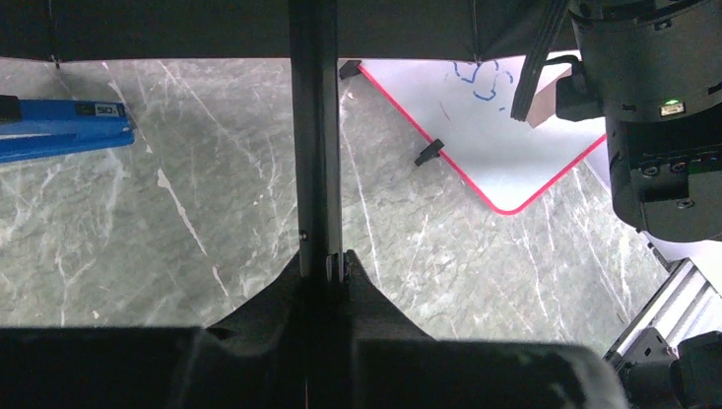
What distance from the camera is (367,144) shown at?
0.54 metres

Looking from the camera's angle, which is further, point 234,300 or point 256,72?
point 256,72

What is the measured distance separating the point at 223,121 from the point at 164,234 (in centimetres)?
14.5

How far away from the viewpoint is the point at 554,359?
0.112 feet

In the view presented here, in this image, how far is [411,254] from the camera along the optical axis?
490 mm

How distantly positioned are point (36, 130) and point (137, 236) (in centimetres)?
12.0

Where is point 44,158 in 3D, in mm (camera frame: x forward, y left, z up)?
(375, 288, 42)

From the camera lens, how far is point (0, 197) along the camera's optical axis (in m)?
0.35

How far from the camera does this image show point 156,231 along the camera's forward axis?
38.8 cm

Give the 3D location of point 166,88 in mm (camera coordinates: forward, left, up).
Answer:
(457, 212, 127)

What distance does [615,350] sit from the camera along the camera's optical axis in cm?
55.3

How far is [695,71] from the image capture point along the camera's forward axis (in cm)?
16.1

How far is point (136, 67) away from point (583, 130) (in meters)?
0.51

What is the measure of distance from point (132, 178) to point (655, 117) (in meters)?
0.41

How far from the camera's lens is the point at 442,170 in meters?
0.57

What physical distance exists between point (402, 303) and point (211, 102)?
1.005ft

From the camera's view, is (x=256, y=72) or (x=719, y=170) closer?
(x=719, y=170)

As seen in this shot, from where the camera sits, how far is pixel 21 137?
0.36 metres

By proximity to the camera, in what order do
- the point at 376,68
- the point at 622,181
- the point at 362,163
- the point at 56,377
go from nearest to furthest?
the point at 56,377
the point at 622,181
the point at 362,163
the point at 376,68

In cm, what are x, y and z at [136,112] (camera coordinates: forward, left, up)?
(43.0, 23.2, 9.5)

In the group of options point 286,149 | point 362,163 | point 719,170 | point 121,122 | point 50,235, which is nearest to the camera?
point 719,170

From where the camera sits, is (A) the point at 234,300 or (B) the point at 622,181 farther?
(A) the point at 234,300

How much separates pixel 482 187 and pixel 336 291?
469 millimetres
